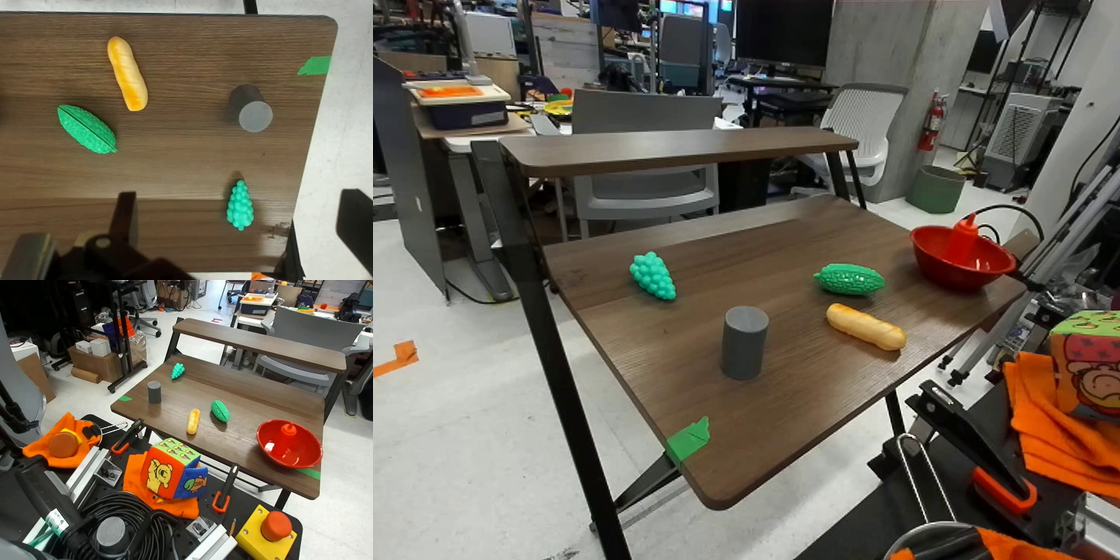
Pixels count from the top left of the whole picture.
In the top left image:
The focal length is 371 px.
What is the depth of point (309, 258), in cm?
160.6
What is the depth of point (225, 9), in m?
1.071
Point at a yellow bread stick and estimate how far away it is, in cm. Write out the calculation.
Position in the image: (127, 74)
Endpoints: (113, 36), (141, 110)
Span in pixels = √((141 - 113)² + (110 - 36)²) = 79 px
True span ≈ 10.1 cm
Depth = focal length · true span / span in pixels = 371 · 10.1 / 79 = 47.4 cm
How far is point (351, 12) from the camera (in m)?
1.088
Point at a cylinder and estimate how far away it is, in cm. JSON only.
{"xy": [255, 116], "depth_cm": 47.8}
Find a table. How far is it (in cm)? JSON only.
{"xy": [177, 169], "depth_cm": 57.8}
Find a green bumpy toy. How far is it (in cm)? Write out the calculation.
Position in the image: (87, 128)
Endpoints: (57, 107), (116, 151)
Span in pixels = √((116 - 57)² + (151 - 107)²) = 74 px
True span ≈ 9.7 cm
Depth = focal length · true span / span in pixels = 371 · 9.7 / 74 = 48.6 cm
